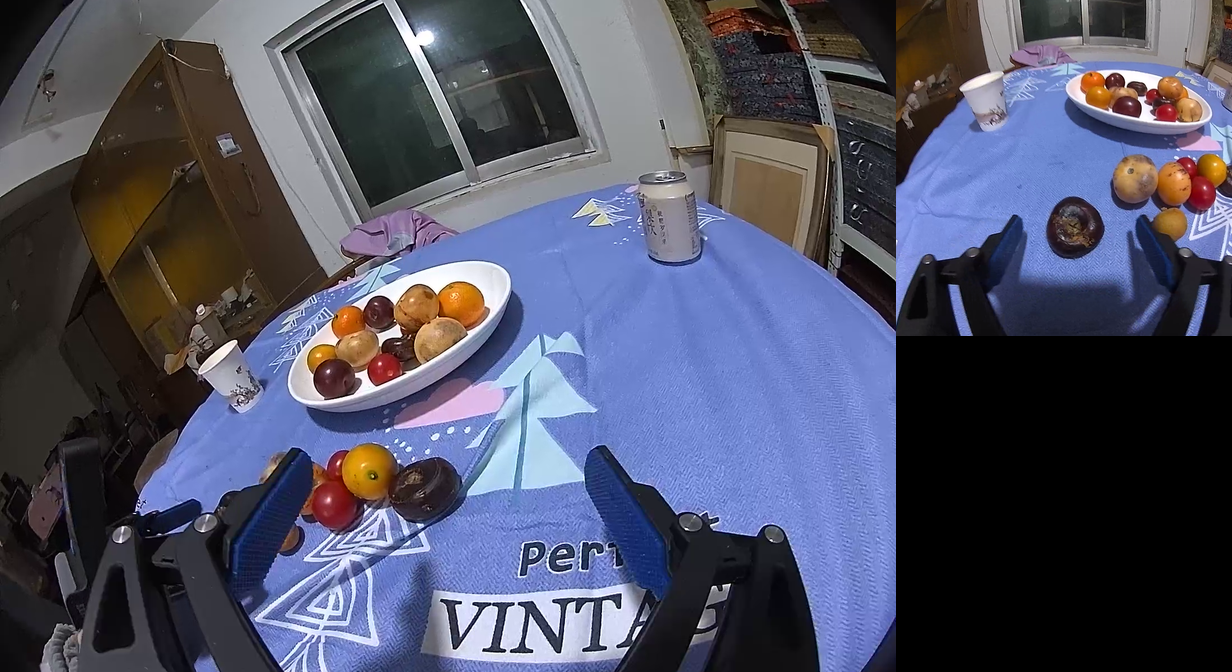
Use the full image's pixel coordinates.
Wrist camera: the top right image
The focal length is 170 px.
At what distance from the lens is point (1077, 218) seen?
113 mm

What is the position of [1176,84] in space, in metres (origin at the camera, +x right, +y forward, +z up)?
(0.172, 0.204, 0.132)

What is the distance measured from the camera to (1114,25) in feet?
3.38

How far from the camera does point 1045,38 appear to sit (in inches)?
45.51

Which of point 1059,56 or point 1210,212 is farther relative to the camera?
point 1059,56

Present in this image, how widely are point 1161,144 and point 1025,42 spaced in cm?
150.6

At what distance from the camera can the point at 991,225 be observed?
145mm

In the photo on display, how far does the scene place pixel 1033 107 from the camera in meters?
0.30

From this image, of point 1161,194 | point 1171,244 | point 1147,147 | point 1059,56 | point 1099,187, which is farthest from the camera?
point 1059,56

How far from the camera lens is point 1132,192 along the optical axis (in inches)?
5.14

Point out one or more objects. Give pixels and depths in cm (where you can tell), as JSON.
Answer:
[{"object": "blue tablecloth", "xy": [1024, 170], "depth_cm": 19.1}, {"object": "large tan speckled round fruit", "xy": [1134, 179], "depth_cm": 13.1}, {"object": "yellow-orange tomato", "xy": [1212, 169], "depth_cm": 12.4}, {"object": "paper cup", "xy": [986, 101], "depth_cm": 22.7}, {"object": "dark water chestnut", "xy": [1075, 227]}, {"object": "lilac cloth", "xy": [1041, 54], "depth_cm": 91.5}]

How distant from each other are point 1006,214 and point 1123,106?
0.595 feet

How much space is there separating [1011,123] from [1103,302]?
270 mm

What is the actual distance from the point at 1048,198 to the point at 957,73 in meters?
1.17

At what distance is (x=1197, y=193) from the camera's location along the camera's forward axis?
0.394ft

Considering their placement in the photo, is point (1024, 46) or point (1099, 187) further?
point (1024, 46)

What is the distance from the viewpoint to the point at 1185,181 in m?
0.12

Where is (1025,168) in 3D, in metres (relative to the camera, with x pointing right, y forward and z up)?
(-0.044, 0.194, 0.000)
